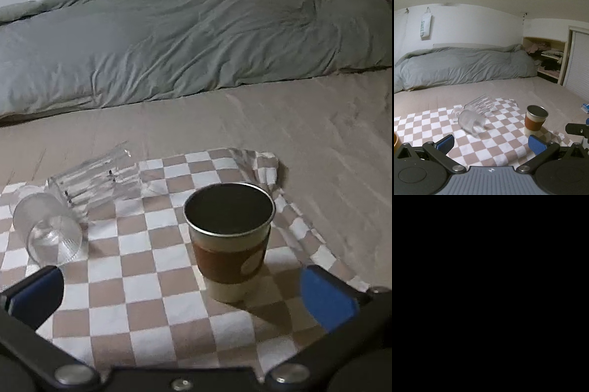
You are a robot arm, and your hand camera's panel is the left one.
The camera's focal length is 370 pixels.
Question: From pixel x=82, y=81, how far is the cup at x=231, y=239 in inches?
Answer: 36.1 inches.

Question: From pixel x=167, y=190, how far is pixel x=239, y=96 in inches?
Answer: 24.4 inches.

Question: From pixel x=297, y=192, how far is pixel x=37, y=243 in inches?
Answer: 17.4 inches.

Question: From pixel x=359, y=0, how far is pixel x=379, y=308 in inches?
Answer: 60.1 inches.

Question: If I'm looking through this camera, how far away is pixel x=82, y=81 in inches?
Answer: 41.2 inches.

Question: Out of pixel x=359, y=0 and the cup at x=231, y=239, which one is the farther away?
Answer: Pixel x=359, y=0.

